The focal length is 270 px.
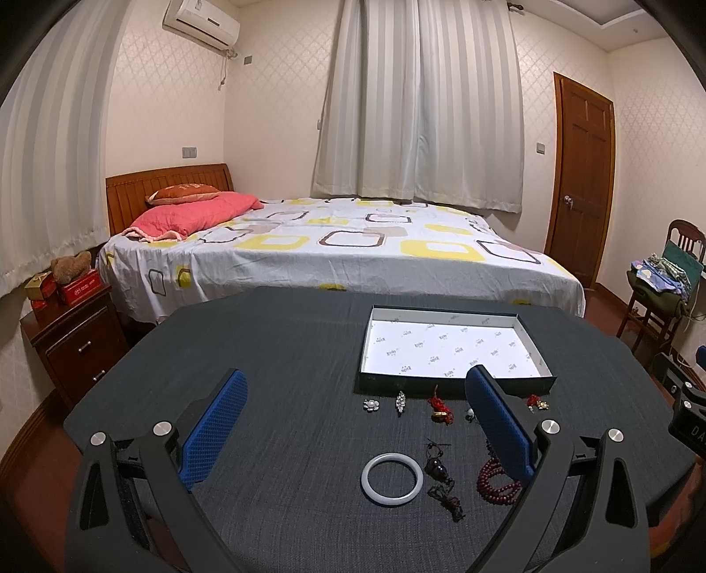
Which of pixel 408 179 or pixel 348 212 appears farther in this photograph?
pixel 408 179

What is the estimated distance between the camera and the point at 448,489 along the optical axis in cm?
23.2

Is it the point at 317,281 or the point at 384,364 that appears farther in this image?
the point at 317,281

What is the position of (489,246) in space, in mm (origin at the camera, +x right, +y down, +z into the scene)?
(486, -178, 900)

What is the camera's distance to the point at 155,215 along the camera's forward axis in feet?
3.529

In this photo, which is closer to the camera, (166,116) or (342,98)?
(166,116)

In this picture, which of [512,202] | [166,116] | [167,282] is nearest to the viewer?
[167,282]

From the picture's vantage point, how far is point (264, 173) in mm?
2038

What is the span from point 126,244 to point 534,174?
9.035 ft

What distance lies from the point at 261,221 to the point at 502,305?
1.142 metres

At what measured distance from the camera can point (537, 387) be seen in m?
0.348

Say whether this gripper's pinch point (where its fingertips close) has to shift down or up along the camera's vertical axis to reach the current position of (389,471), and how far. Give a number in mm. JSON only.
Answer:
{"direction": "down", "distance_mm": 168}

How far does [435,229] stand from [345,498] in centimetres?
106.9

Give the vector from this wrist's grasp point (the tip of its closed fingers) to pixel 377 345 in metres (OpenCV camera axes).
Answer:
(0.037, 0.057, 0.354)

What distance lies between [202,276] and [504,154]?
2.134 metres

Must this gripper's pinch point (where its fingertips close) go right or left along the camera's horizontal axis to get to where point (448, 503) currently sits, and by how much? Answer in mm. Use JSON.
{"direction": "right", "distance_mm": 99}

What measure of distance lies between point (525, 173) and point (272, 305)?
2176mm

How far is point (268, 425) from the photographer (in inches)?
12.49

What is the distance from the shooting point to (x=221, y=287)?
0.814 metres

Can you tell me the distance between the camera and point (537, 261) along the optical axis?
778 mm

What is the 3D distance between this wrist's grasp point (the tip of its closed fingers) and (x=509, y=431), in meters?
0.079

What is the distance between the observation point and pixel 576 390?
342 mm

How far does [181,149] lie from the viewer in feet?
4.822

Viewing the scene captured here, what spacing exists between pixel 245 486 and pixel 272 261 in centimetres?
65.7

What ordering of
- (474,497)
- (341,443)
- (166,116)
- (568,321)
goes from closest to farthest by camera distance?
1. (474,497)
2. (341,443)
3. (568,321)
4. (166,116)

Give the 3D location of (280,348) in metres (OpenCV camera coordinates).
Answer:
(-0.139, 0.099, 0.477)

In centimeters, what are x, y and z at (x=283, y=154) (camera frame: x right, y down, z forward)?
(-60.6, -116.0, 195.9)
